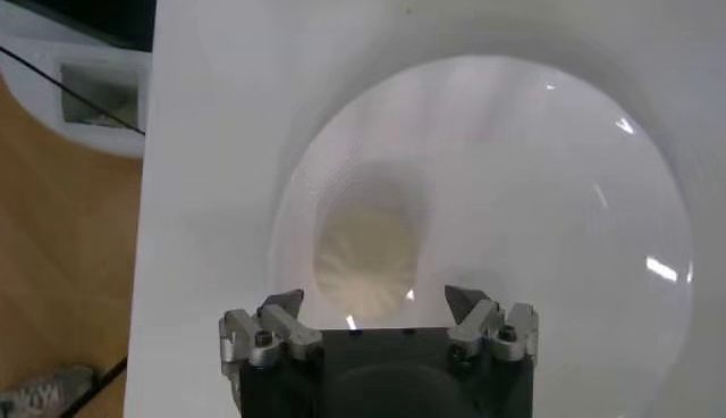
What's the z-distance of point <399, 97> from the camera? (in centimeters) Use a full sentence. Point <399, 97> appears at a camera distance of 28.1 cm.
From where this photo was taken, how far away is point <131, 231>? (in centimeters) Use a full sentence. From the viewpoint of this photo, point <131, 231> is 104.4 cm away.
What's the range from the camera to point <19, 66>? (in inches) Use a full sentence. The z-distance from the camera to point <19, 66> is 31.7 in.
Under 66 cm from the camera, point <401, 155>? Yes
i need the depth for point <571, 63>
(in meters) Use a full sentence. In this image, the depth of point <571, 63> is roughly 0.302 m.
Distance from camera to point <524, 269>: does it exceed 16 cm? Yes
